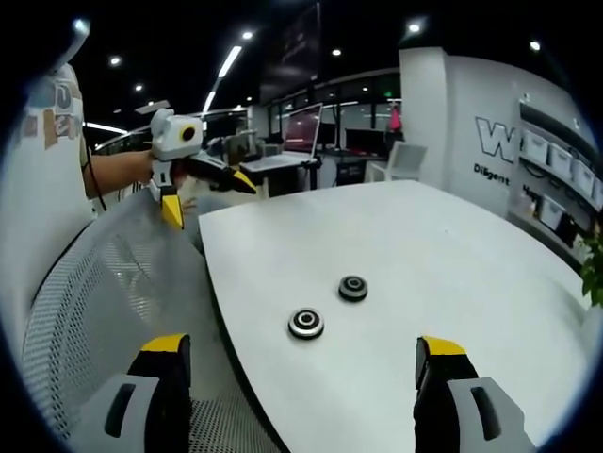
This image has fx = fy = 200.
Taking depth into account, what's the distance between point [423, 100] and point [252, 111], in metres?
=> Looks like 4.248 m.
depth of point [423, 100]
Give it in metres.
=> It's 1.638 m away.
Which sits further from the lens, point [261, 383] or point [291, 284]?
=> Point [291, 284] is further.
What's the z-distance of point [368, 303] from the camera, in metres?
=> Depth: 0.269 m.
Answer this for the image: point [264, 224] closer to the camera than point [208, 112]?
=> yes
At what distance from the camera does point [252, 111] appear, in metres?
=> Roughly 4.342 m.
